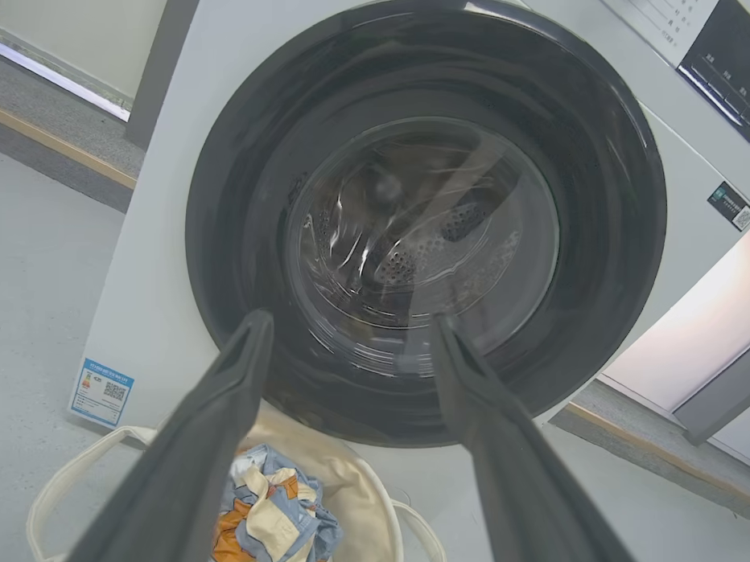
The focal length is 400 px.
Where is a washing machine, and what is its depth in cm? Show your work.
Position in the image: (500, 163)
Edges: (164, 101), (663, 312)
Size in pixels = √((663 − 164)² + (312 − 101)²) = 542 px
Physical size ≈ 58.2 cm
Depth = focal length × physical size ÷ size in pixels = 400 × 58.2 ÷ 542 = 43.0 cm
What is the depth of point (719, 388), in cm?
149.4
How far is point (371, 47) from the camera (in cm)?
33.2
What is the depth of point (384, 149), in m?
0.40
